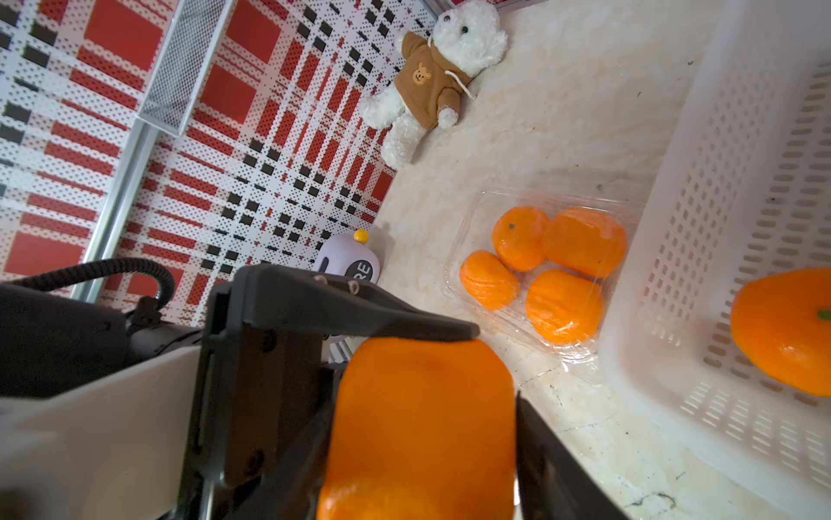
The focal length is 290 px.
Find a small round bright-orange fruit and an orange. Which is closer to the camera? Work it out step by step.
Small round bright-orange fruit: pixel (520, 226), depth ≈ 34.6 cm
Orange: pixel (584, 239), depth ≈ 28.1 cm
Comparison: 28.1 < 34.6
Answer: orange
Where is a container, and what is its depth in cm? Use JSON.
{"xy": [509, 320], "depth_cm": 38.2}
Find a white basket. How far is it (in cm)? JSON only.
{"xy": [737, 213], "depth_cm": 25.4}
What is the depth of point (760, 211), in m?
0.246
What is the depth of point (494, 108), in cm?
51.1
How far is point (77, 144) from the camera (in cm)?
44.1
